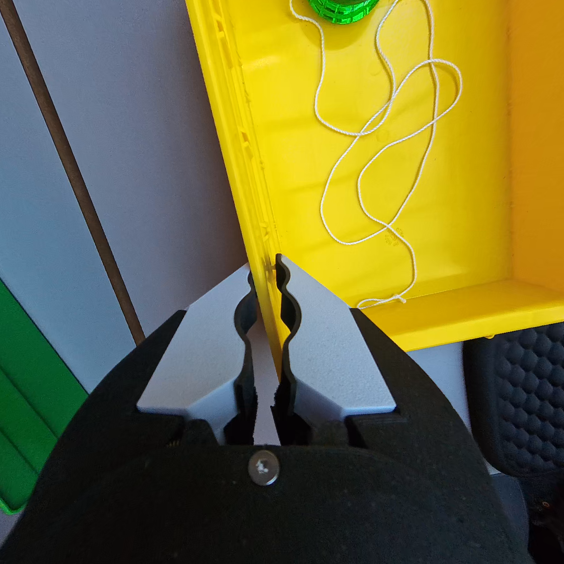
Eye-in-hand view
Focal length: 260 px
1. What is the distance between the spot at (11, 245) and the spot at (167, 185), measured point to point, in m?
0.149 m or so.
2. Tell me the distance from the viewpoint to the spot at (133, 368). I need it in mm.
The spot at (133, 368) sits about 73 mm away.
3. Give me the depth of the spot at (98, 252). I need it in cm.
I'd estimate 22.3 cm.
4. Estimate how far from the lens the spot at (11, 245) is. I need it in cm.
Its depth is about 21.9 cm.
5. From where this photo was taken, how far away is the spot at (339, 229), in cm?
That's 21.1 cm.
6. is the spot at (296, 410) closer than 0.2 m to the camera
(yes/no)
yes
